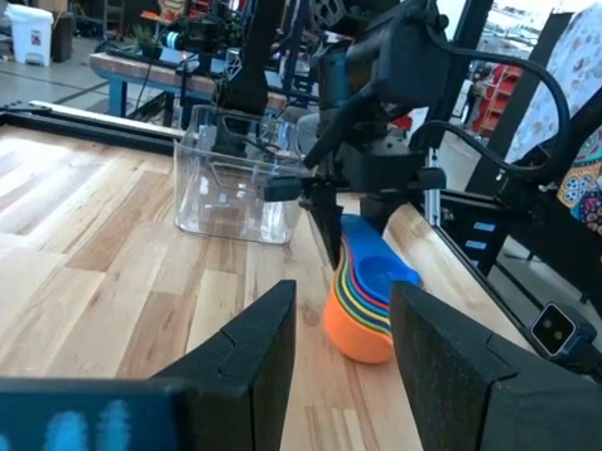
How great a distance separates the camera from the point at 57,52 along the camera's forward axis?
5.22 metres

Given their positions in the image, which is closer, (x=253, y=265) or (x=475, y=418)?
(x=475, y=418)

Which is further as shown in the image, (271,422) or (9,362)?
(9,362)

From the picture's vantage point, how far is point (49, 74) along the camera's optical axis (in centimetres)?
476.8

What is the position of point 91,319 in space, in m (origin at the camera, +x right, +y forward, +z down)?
(-0.170, 0.333, 0.076)

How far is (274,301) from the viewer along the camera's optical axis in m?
0.09

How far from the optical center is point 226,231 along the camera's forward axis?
1.666ft

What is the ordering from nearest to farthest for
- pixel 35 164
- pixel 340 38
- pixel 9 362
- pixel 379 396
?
pixel 9 362, pixel 379 396, pixel 340 38, pixel 35 164

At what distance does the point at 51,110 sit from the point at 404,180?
0.69m

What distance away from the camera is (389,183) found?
339mm

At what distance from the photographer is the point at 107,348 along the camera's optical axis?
0.31 m

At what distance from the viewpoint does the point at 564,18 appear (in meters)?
2.48

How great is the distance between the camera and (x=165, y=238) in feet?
1.56

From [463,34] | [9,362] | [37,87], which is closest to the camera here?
[9,362]

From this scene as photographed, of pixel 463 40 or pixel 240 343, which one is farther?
pixel 463 40

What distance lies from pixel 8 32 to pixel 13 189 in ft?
19.57

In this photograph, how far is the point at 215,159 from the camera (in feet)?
1.52

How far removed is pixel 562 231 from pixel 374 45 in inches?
124.27

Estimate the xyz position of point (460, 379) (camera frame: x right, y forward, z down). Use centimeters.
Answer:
(2.7, 6.7, 2.6)

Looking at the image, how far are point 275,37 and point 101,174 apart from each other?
333 mm

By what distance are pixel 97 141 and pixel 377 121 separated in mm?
553

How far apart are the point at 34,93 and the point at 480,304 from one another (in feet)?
15.19

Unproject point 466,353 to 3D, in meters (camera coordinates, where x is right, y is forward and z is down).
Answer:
(0.027, 0.066, 0.021)
